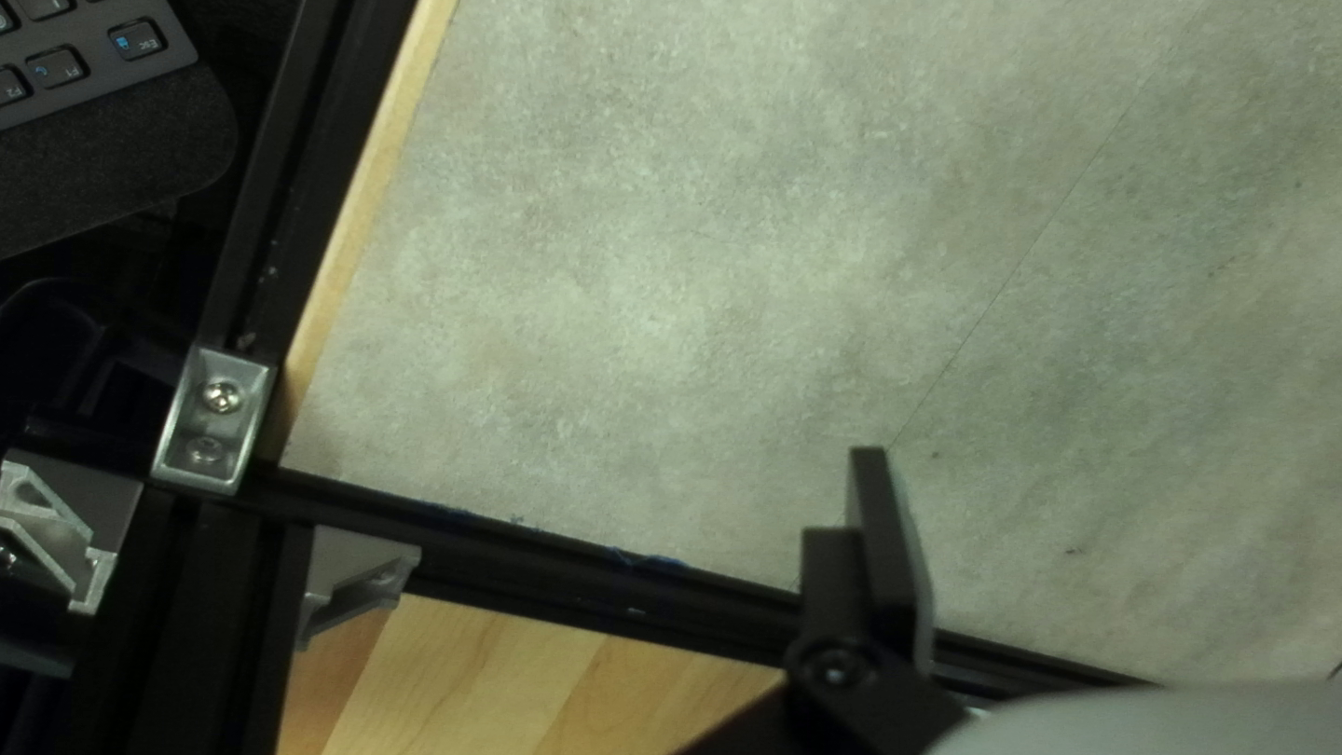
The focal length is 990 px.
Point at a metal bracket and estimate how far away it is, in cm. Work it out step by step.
Pixel: (216, 419)
Edges: (192, 487), (235, 356)
Size in the image = sqrt((235 - 192)^2 + (487 - 356)^2) = 138 px
Physical size ≈ 3.4 cm
Depth = focal length * physical size / size in the image = 990 * 3.4 / 138 = 24.4 cm
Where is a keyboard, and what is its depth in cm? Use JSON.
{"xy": [17, 45], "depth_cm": 33.1}
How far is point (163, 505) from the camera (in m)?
0.24
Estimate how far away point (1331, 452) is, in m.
0.39
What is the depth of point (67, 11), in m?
0.33
